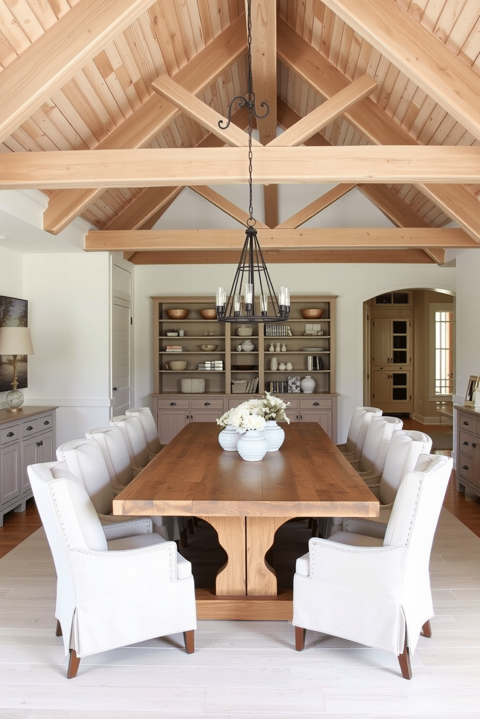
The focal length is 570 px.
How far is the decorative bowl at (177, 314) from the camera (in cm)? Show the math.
Edge pixels: (166, 313), (188, 313)
True size ≈ 29.2 cm
Size in the image = 188 − 166 = 22 px
Depth = focal length × true size ÷ size in the image = 570 × 29.2 ÷ 22 = 756.5 cm
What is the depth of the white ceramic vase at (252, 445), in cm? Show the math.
Edge pixels: (252, 430), (252, 461)
True size ≈ 18.8 cm
Size in the image = 461 − 430 = 31 px
Depth = focal length × true size ÷ size in the image = 570 × 18.8 ÷ 31 = 345.7 cm
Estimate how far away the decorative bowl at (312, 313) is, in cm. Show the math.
Edge pixels: (301, 313), (323, 313)
True size ≈ 29.0 cm
Size in the image = 323 − 301 = 22 px
Depth = focal length × true size ÷ size in the image = 570 × 29.0 ÷ 22 = 751.4 cm
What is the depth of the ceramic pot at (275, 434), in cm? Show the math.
Edge pixels: (272, 420), (277, 450)
True size ≈ 20.7 cm
Size in the image = √((277 − 272)² + (450 − 420)²) = 30 px
Depth = focal length × true size ÷ size in the image = 570 × 20.7 ÷ 30 = 393.3 cm
